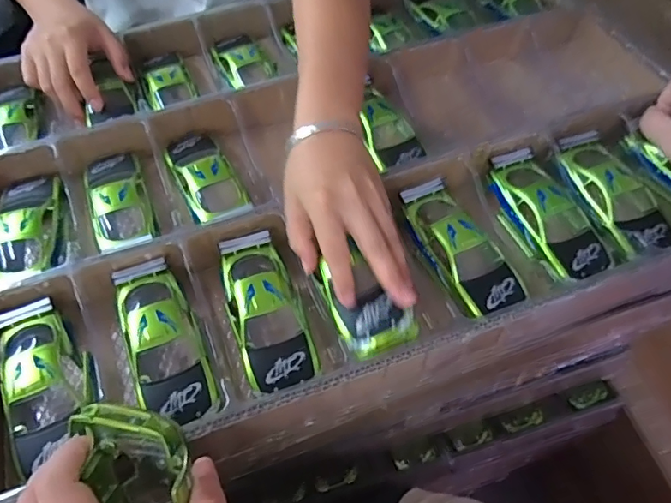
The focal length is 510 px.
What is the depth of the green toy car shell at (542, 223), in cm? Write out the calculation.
Edge pixels: (495, 156), (588, 277)
Physical size: about 13.0 cm
Apparent size = sqrt((588 - 495)^2 + (277 - 156)^2) = 153 px
Depth = focal length * physical size / apparent size = 510 * 13.0 / 153 = 43.3 cm
